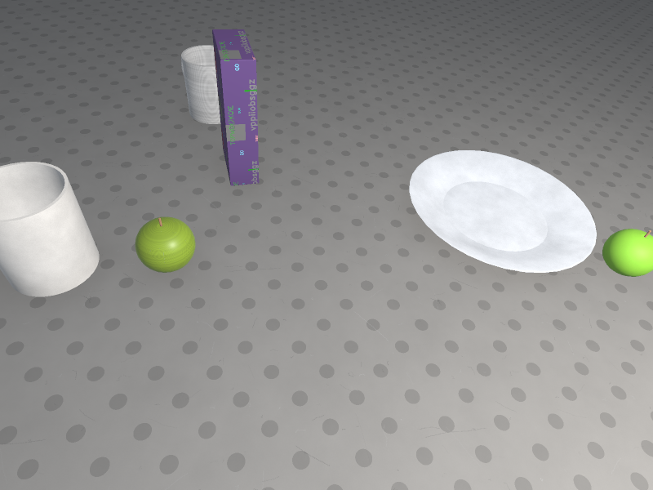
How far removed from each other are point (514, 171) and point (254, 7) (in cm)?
81.9

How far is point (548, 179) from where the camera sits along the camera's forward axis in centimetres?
64.9

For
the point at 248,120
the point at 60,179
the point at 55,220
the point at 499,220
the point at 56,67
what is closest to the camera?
the point at 55,220

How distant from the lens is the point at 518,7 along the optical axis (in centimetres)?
132.8

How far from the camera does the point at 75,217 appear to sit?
0.428m

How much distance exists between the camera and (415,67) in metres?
0.942

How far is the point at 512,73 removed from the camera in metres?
0.971

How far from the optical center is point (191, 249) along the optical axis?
1.539 feet

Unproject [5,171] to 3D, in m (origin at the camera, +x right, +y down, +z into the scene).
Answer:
(-0.319, -0.073, 0.427)

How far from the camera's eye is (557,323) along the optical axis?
0.487 m

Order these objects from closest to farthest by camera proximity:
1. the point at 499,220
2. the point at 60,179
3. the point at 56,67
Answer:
the point at 60,179
the point at 499,220
the point at 56,67

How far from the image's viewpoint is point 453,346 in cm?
45.2

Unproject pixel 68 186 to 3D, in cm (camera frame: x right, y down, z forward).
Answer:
(-24.9, -5.6, 41.4)

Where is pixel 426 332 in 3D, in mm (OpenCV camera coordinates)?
(108, 94, 461)

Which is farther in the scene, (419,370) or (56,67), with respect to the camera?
(56,67)

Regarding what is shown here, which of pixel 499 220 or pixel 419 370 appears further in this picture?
pixel 499 220

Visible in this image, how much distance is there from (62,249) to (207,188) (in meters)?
0.212

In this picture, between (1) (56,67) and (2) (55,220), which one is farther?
(1) (56,67)

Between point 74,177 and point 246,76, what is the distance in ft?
0.929

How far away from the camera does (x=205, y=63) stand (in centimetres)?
70.8

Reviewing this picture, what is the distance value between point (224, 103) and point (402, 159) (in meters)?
0.302

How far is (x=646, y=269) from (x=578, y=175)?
238 millimetres

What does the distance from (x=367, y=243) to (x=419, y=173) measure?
15.3 cm
